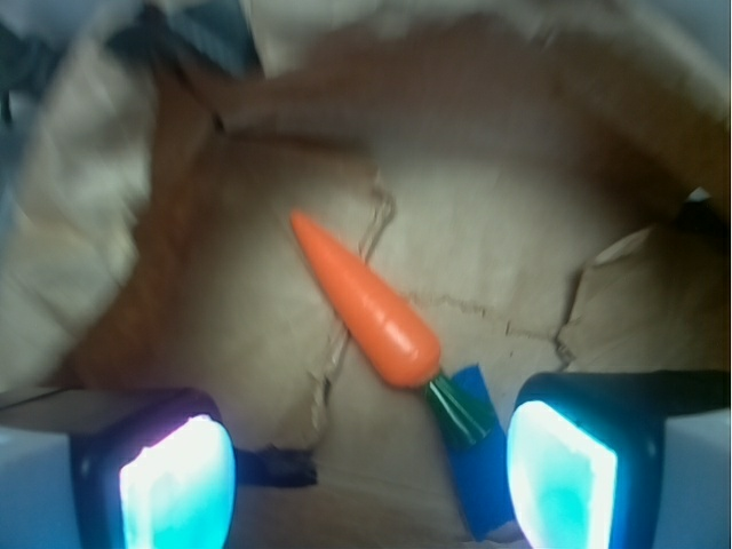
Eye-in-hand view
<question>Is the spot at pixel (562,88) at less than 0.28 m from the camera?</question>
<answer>Yes.</answer>
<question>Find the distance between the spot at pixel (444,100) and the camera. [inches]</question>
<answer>6.6 in, roughly.</answer>
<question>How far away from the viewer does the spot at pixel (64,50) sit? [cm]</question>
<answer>20.6 cm.</answer>
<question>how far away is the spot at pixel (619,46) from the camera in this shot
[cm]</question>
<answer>Approximately 11.1 cm.</answer>
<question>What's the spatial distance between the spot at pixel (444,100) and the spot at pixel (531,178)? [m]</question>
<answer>Around 0.058 m.</answer>
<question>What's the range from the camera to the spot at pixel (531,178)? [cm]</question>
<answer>The depth is 18.2 cm.</answer>
